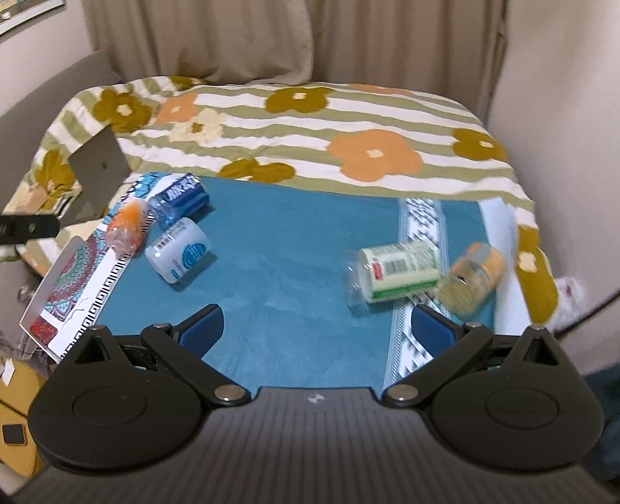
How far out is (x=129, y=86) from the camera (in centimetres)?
113.4

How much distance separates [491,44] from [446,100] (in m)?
0.38

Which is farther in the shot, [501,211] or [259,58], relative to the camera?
[259,58]

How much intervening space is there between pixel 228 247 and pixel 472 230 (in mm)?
372

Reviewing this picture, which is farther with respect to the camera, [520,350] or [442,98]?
[442,98]

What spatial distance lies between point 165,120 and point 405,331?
129.5 cm

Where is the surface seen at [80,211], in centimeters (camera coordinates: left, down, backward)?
(75.7, -12.2, -74.1)

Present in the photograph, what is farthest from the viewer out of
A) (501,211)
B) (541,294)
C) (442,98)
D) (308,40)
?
(442,98)

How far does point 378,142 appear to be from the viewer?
2.863 feet

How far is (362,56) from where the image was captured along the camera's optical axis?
1174mm

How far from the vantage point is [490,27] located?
32.68 inches

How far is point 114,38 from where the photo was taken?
1.08 meters

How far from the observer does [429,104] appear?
41.77 inches

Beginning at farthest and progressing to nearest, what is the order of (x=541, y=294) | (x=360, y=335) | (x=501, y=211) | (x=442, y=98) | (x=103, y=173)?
(x=442, y=98), (x=103, y=173), (x=541, y=294), (x=501, y=211), (x=360, y=335)

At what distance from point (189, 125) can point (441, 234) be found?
1.06 metres

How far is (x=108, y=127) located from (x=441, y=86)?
1476mm

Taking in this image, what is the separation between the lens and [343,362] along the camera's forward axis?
0.30m

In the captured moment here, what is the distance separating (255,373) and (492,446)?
295 mm

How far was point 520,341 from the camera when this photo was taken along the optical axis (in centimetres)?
6.9

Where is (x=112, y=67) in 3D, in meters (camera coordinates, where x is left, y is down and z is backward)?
(1.238, -1.127, -1.240)

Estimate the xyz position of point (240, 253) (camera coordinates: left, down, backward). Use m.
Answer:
(0.096, 0.003, -0.402)

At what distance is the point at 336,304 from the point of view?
348mm

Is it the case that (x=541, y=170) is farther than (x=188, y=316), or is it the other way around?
(x=541, y=170)
